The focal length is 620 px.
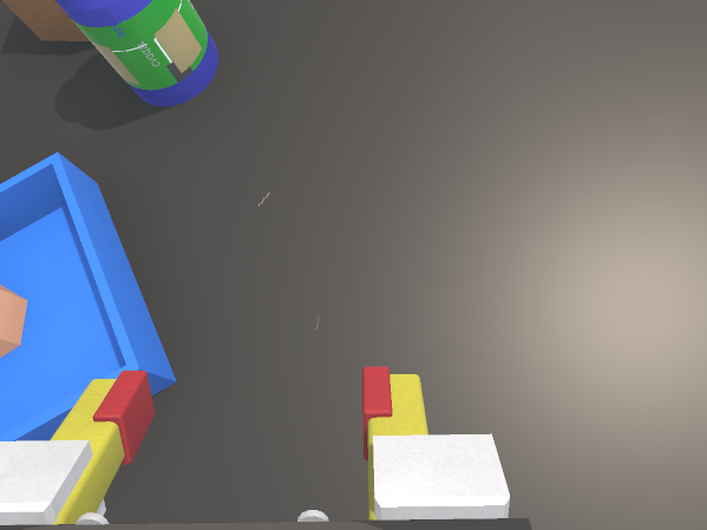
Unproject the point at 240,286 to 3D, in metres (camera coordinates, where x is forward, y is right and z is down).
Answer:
(0.288, -0.053, 0.010)

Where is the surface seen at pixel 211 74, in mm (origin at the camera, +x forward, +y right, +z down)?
(331, -76, -102)

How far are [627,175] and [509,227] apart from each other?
2.23 inches

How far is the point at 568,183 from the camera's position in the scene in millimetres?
274

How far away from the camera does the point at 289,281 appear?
0.932ft

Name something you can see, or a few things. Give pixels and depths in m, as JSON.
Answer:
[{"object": "bottle", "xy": [144, 34], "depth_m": 0.284}]

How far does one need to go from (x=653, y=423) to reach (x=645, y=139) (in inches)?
4.89

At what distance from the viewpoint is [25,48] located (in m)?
0.366

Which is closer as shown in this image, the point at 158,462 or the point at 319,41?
the point at 158,462

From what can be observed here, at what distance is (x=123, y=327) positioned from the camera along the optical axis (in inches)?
10.05

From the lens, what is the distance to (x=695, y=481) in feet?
0.742

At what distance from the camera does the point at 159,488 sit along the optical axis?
263 mm

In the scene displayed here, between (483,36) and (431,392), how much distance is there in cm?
18.0

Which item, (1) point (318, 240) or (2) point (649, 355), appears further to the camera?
(1) point (318, 240)

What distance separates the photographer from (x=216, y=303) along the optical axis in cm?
28.7

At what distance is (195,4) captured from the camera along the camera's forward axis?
35.3 centimetres

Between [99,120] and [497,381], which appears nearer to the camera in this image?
[497,381]

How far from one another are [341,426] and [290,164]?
12.9cm
